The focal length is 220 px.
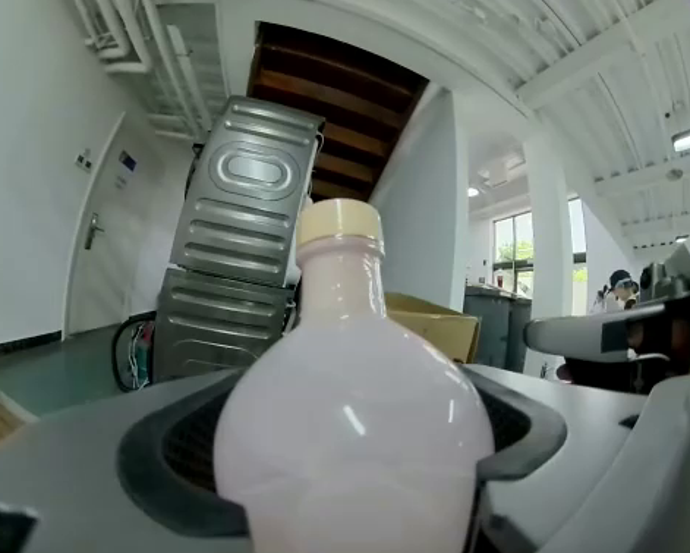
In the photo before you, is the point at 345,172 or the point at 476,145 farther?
the point at 476,145

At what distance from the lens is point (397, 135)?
5.196 ft

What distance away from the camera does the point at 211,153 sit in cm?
77.2

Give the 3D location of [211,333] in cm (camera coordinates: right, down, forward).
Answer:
(-51.3, 22.6, 78.0)

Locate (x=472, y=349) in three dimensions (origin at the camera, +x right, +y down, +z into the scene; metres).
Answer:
(0.534, 0.318, 0.838)

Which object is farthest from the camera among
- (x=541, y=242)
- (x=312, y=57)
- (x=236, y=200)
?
(x=541, y=242)

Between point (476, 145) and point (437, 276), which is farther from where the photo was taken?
point (476, 145)

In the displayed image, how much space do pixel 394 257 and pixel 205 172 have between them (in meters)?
1.36

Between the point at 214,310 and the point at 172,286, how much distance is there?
0.631ft

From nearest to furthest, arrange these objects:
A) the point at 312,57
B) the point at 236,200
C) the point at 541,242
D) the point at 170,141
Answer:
1. the point at 236,200
2. the point at 312,57
3. the point at 541,242
4. the point at 170,141

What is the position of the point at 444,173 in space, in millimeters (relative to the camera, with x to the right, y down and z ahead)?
(617, -633, 1208)

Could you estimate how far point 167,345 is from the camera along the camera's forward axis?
2.382 ft

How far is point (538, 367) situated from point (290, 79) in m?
2.73

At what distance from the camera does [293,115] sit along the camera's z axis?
2.878 ft

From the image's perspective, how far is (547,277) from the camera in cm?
121.1

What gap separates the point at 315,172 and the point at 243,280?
144.4 centimetres

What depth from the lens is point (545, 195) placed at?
123.9 centimetres

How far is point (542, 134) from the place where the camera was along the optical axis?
121.0cm

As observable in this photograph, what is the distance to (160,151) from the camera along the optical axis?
2.01m

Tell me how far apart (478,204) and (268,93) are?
4.10 meters

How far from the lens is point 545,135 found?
1.19 meters

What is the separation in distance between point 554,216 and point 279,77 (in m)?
2.27

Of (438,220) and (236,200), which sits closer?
(236,200)
